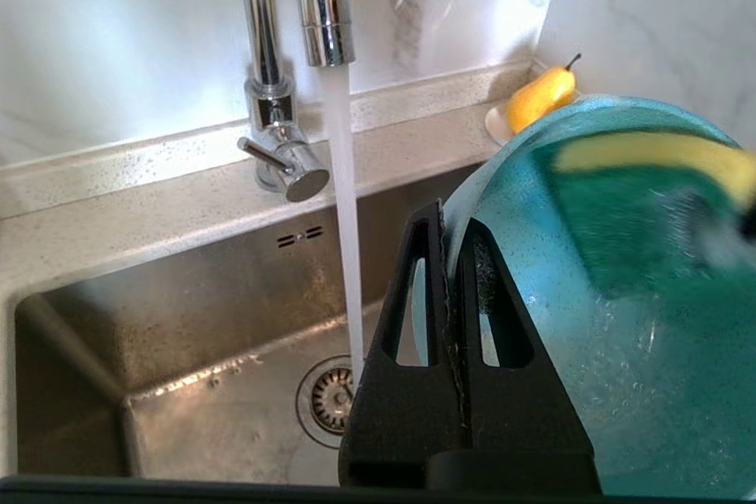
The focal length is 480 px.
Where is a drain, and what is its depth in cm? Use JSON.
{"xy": [324, 392], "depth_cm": 56.2}
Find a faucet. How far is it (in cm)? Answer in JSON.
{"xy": [291, 170], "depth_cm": 42.0}
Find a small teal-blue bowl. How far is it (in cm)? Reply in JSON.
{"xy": [688, 377], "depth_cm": 15.0}
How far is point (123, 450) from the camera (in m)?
0.488
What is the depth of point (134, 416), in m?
0.522
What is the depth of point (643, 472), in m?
0.141
